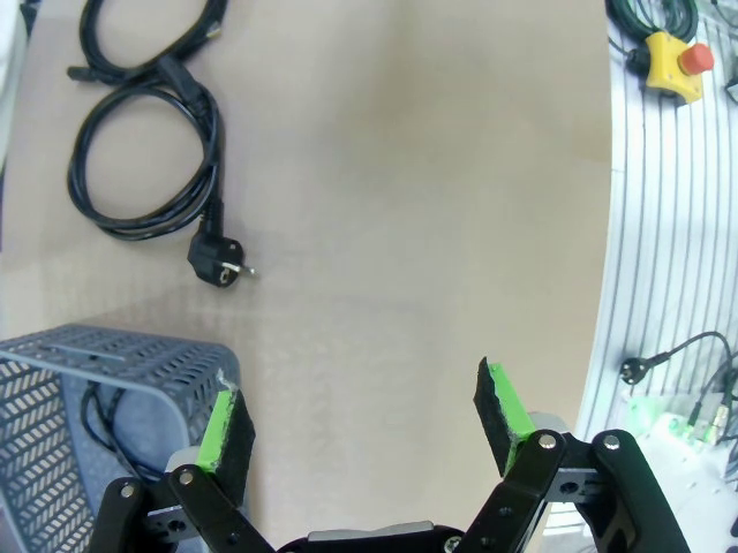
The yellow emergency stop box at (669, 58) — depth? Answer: 36.7cm.
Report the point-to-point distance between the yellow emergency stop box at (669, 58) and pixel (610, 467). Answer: 53.3cm.
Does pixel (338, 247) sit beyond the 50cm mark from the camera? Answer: No.
